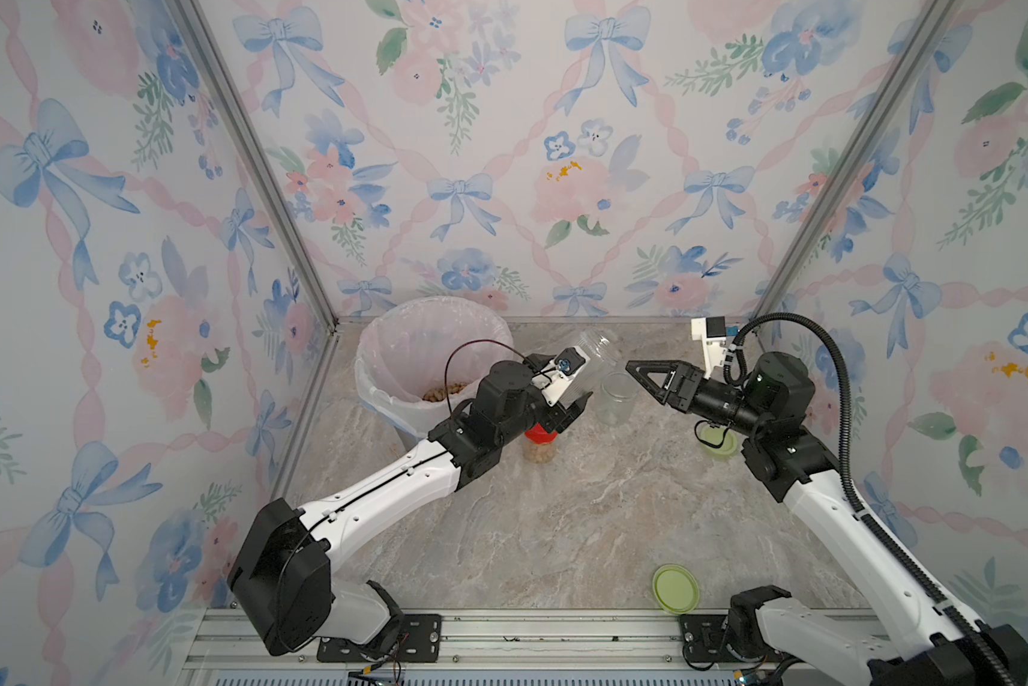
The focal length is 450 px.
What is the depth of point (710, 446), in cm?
66.3
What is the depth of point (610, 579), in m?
0.823
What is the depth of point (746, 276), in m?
1.168
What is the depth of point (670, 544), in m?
0.862
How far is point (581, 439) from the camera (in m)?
1.006
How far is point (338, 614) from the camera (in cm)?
52.9
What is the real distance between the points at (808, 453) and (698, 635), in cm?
41.0
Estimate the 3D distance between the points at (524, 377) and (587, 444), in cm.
46.1
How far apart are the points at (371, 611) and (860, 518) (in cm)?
60.1
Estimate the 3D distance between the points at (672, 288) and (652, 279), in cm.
7.1
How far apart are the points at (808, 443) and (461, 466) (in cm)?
43.0
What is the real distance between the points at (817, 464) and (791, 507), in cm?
5.9
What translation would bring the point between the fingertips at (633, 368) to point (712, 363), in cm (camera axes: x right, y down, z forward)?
10.1, -0.8, -5.0
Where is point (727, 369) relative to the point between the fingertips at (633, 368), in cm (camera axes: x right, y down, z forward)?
12.0, 0.1, -5.4
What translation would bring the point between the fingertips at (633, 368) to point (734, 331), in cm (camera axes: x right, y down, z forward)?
12.9, -5.3, -5.7
